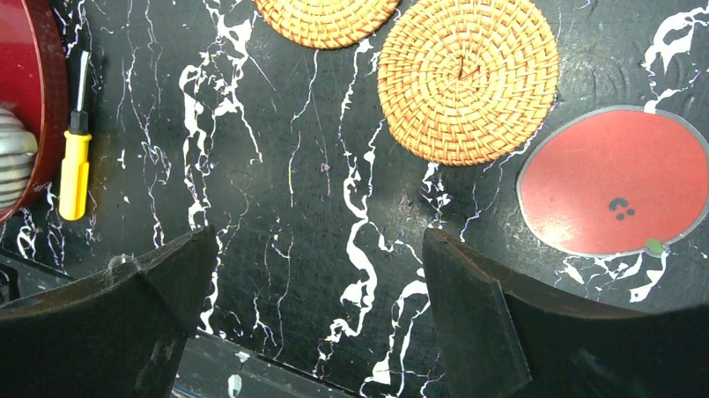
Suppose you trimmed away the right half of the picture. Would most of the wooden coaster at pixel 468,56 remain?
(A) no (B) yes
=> (A)
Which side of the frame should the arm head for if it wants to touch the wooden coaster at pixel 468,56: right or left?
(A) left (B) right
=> (B)
